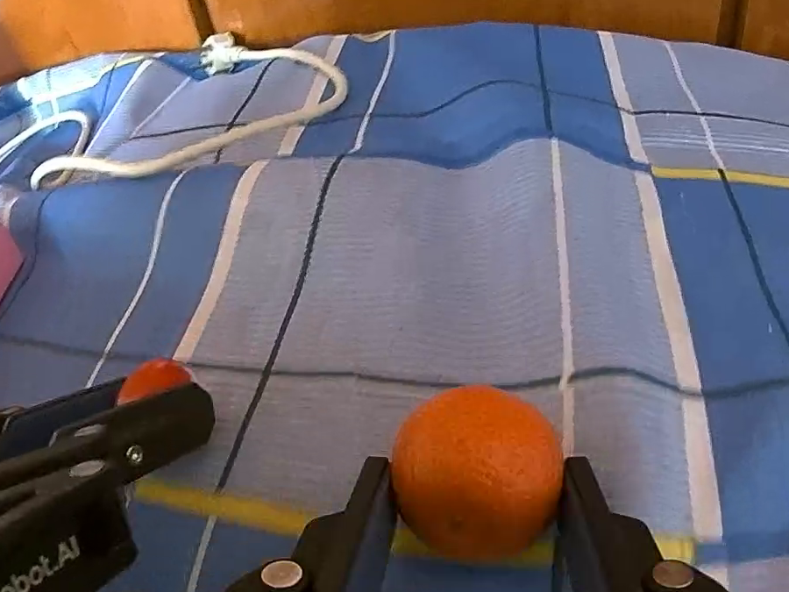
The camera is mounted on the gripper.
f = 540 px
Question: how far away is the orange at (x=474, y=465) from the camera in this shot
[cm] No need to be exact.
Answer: 10 centimeters

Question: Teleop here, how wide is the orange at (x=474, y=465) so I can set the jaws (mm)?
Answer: 36 millimeters

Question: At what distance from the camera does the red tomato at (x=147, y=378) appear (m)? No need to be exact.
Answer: 0.14 meters

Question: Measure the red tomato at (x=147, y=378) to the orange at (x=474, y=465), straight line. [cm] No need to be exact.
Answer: 10 centimeters

